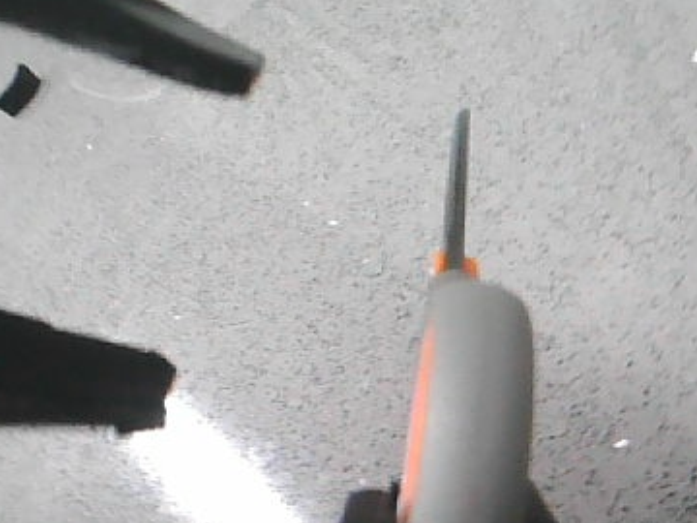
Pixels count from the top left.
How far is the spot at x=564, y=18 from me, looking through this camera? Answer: around 22.2in
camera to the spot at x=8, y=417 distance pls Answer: around 7.0in
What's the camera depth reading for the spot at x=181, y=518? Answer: around 19.8in
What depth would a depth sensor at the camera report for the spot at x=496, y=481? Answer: around 3.3in
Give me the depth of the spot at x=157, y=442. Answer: around 21.5in
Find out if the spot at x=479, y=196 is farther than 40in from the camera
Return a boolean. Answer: false
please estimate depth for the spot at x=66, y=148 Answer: around 33.0in
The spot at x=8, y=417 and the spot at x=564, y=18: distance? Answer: around 18.3in
